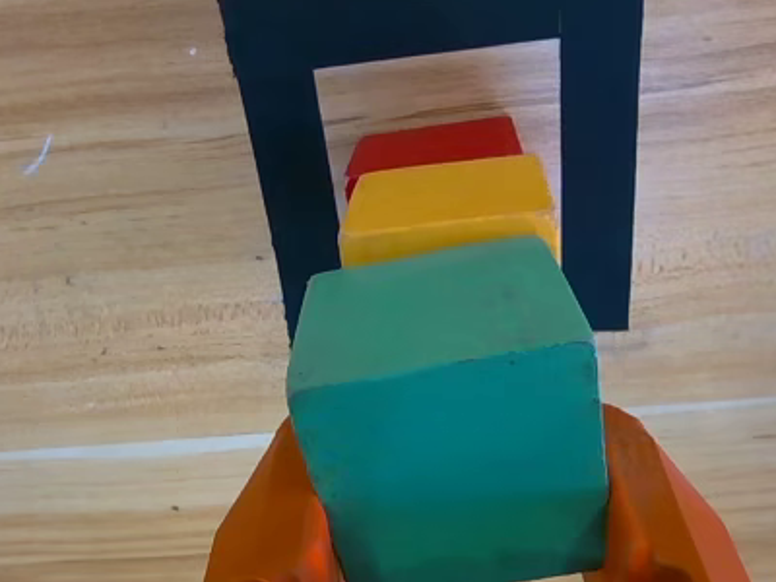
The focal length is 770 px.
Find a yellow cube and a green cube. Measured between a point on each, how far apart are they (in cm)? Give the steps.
Yellow cube: pixel (421, 208), depth ~ 13.9 cm
Green cube: pixel (443, 396), depth ~ 10.4 cm
Gap across the image ~ 3.4 cm
Depth gap = 13.9 - 10.4 = 3.5 cm
Total distance = sqrt(gap across the image**2 + depth gap**2) = sqrt(3.4**2 + 3.5**2) = 4.9 cm
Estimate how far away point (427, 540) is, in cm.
11.7
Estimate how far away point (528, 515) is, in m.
0.115
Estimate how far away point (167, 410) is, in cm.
24.8
